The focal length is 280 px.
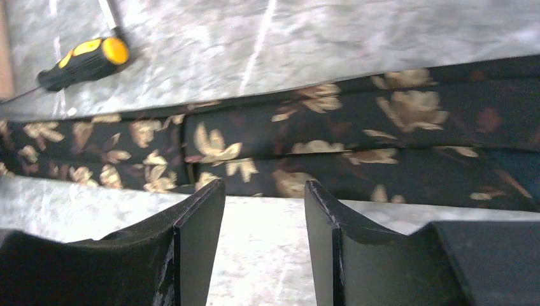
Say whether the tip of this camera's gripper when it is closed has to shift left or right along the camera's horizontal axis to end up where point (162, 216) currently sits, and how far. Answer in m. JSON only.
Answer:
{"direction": "left", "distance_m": 0.032}

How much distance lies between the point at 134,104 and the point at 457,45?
218 mm

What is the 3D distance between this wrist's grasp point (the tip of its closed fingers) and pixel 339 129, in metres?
0.056

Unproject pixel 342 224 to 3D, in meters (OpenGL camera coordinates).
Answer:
(0.021, -0.022, -0.084)

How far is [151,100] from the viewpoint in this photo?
0.680 feet

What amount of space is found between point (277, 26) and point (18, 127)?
24.1 centimetres

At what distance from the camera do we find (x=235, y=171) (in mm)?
192

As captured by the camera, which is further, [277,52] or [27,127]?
[27,127]

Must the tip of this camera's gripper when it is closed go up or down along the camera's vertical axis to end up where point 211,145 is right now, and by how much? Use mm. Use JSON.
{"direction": "up", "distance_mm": 23}

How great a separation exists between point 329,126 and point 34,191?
28.1cm

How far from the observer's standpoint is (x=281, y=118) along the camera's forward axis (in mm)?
171

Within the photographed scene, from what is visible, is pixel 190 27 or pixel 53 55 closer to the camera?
pixel 190 27

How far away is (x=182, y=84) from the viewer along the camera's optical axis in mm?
198

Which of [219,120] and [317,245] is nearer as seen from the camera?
[317,245]

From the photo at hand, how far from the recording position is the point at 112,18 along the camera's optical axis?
0.203 metres

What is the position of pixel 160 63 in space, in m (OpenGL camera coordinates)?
(-0.084, 0.064, -0.201)

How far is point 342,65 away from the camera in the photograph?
0.166 meters

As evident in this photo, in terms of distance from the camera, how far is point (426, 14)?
0.150 metres

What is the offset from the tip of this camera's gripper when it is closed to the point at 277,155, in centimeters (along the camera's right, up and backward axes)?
(0.8, 1.6, -3.0)

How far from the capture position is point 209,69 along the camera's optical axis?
0.626 feet

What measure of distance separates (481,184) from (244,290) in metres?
0.170

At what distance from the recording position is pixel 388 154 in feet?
0.533

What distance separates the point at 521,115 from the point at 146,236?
17.7 centimetres

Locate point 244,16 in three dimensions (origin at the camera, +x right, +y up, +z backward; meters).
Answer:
(-0.020, 0.088, -0.179)

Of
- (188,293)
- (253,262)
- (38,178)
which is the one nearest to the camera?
(188,293)

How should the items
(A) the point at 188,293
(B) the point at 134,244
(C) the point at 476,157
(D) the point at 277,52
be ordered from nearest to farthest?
(B) the point at 134,244 → (A) the point at 188,293 → (C) the point at 476,157 → (D) the point at 277,52

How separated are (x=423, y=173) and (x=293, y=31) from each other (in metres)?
0.115
